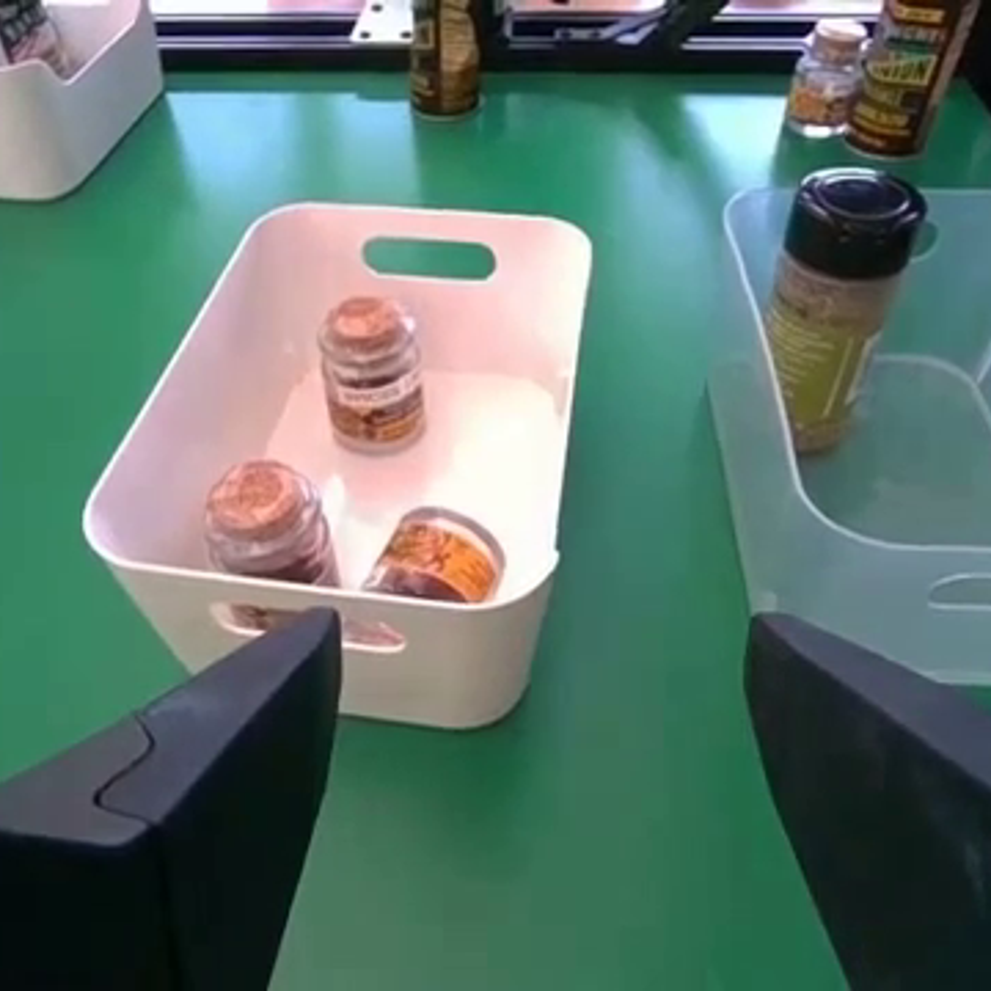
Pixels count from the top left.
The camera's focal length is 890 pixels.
The real-world length of the small spice jar at x=373, y=384 comes to approximately 64 millimetres.
